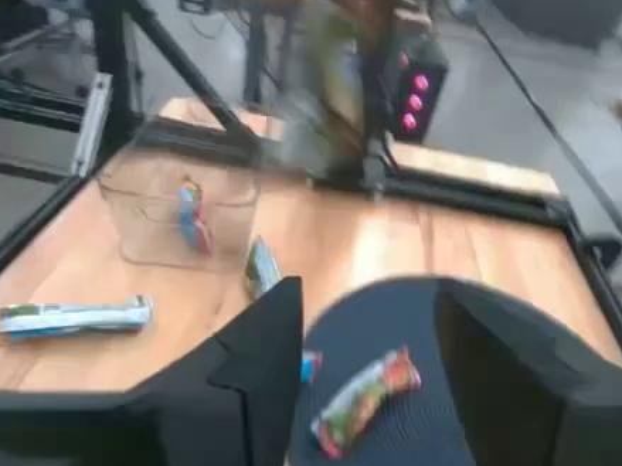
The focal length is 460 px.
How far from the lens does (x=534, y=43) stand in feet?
16.262

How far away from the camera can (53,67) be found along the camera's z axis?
2778 millimetres

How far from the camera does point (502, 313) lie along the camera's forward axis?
0.273 feet

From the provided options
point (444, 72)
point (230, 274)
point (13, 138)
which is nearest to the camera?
point (230, 274)

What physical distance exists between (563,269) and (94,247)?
63.4 centimetres

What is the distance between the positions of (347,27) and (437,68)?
2.281 meters

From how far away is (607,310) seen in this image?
0.588 metres

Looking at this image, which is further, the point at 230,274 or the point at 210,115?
the point at 210,115

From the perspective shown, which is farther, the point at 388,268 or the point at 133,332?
the point at 388,268

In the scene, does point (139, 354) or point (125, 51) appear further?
point (125, 51)

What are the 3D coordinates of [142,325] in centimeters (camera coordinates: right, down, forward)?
(-16.6, 9.1, 46.0)

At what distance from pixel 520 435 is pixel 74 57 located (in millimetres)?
3403

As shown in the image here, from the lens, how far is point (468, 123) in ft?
10.980

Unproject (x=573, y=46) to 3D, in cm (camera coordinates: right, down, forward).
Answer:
(285.9, -203.8, 482.2)

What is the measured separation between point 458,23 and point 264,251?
5.639 m

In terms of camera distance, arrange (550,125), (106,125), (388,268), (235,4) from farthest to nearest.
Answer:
1. (550,125)
2. (235,4)
3. (106,125)
4. (388,268)

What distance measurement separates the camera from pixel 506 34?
5.073m

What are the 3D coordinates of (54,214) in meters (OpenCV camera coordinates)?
(-0.319, -0.023, 0.580)

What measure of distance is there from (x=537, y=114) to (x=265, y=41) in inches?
108.82

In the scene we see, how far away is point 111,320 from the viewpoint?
17.59 inches

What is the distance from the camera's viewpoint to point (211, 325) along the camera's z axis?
19.10 inches

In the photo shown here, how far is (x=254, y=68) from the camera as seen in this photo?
81.72 inches

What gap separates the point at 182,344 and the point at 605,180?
332.6 cm
